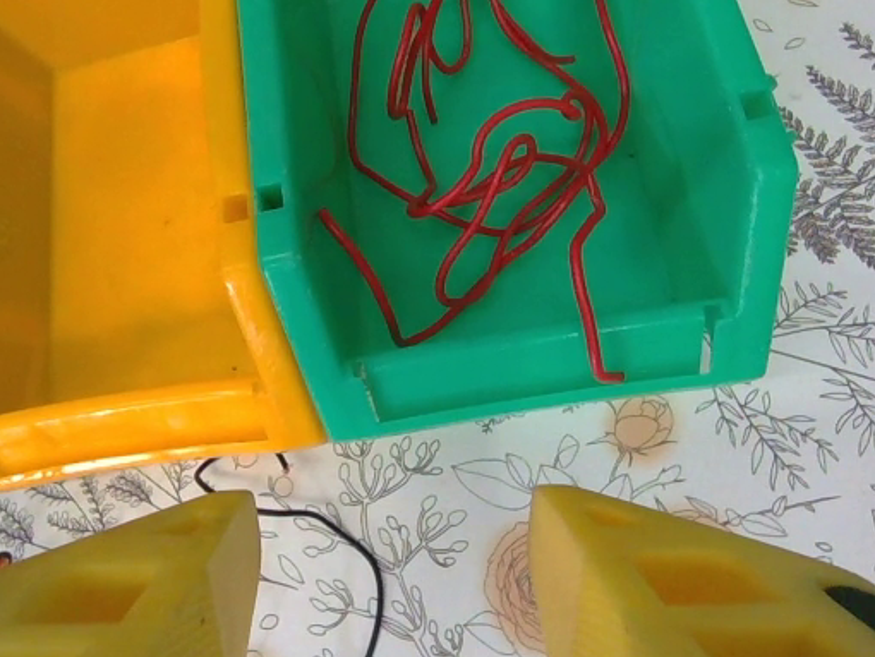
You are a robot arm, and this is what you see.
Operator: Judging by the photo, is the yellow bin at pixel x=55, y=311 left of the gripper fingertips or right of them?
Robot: Left
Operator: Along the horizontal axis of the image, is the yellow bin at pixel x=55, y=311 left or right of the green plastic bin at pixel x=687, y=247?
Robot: Left
